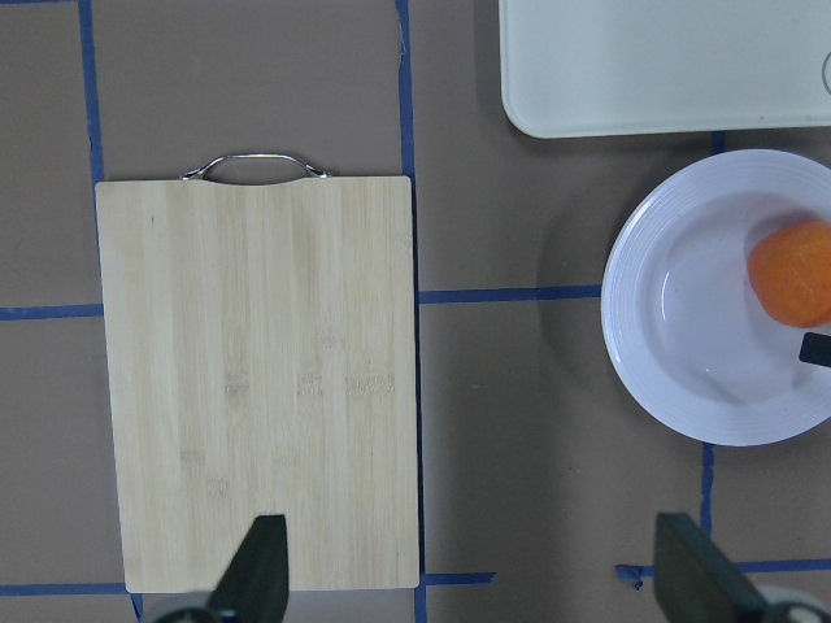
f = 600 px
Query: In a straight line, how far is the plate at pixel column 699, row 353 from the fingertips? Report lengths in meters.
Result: About 0.381 m from the plate at pixel column 699, row 353.
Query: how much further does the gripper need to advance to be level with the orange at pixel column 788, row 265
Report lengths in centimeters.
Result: 27.0 cm forward.
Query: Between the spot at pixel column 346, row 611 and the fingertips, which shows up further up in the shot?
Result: In the shot, the fingertips appear further up.
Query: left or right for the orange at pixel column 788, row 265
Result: The answer is right.
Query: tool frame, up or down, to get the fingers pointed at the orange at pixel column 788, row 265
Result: Move up.
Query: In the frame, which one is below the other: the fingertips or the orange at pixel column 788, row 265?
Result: The fingertips appear below the orange at pixel column 788, row 265 in the frame.
